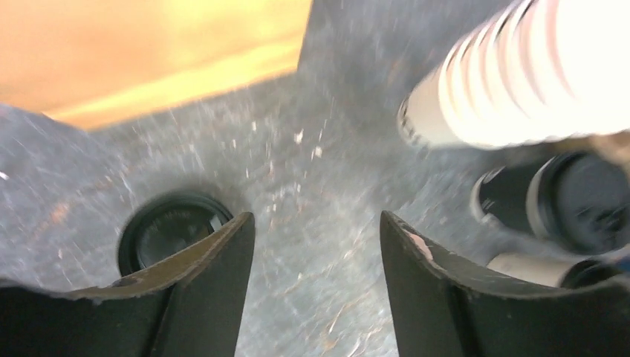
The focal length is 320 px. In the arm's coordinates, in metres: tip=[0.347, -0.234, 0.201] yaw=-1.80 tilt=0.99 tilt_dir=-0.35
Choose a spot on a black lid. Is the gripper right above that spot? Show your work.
Black lid: pixel (585, 195)
Spot straight below the gripper: (285, 214)
Error right in the picture ≈ 0.228 m
Error up in the picture ≈ 0.015 m
Picture right, in the arm's axes = (cos(yaw), sin(yaw)) = (cos(-1.80), sin(-1.80)) = (-0.227, -0.974)
Picture up, in the arm's axes = (-sin(yaw), cos(yaw)) = (0.974, -0.227)
Move = error right × picture right + error up × picture up = 0.228 × (-0.227, -0.974) + 0.015 × (0.974, -0.227) = (-0.037, -0.225) m
Target = tip + move = (0.347, -0.234) + (-0.037, -0.225) = (0.310, -0.459) m
Length of the move = √((-0.037)² + (-0.225)²) = 0.228 m
Lined up (within 0.02 m)? 0.228 ≥ 0.02, so no
